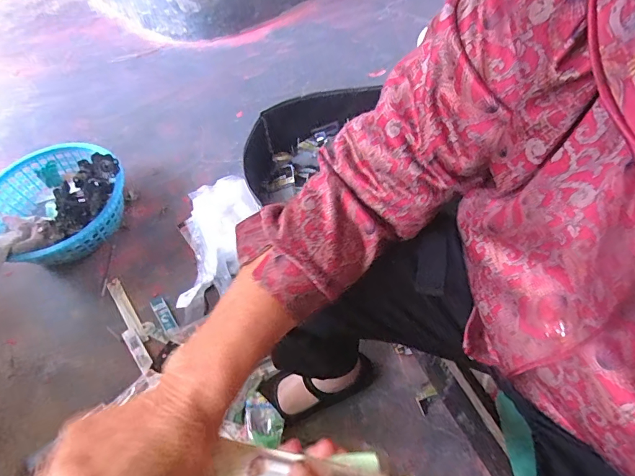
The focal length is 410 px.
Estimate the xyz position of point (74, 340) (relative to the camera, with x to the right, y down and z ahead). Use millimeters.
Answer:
(-504, 213, 842)

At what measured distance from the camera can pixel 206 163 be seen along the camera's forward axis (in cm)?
109.4

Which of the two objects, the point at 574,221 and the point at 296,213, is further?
the point at 296,213

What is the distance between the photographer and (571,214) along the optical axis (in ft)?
0.690

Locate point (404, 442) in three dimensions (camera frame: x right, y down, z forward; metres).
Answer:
(0.141, 0.334, 0.661)

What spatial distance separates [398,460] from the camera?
0.646 meters

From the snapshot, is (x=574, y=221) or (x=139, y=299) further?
(x=139, y=299)

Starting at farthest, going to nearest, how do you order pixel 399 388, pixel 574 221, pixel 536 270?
pixel 399 388 → pixel 536 270 → pixel 574 221

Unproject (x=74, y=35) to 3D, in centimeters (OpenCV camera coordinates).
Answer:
(-93.1, -77.7, 155.6)

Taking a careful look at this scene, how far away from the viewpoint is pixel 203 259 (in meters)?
0.892

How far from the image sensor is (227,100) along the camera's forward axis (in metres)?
1.226

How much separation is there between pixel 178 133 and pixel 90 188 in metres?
0.362

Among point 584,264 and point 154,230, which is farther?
point 154,230

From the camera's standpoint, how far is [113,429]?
0.221 metres

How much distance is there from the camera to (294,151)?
0.962 m

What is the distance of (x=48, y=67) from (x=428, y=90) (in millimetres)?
1689

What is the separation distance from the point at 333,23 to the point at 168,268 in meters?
1.065

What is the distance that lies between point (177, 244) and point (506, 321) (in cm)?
81.7

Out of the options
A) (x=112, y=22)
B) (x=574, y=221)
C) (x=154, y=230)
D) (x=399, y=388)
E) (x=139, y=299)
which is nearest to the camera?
(x=574, y=221)

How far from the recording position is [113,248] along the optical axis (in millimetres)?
967

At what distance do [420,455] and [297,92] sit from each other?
0.996 metres

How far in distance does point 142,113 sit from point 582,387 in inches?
50.72

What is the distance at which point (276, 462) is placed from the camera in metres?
0.264
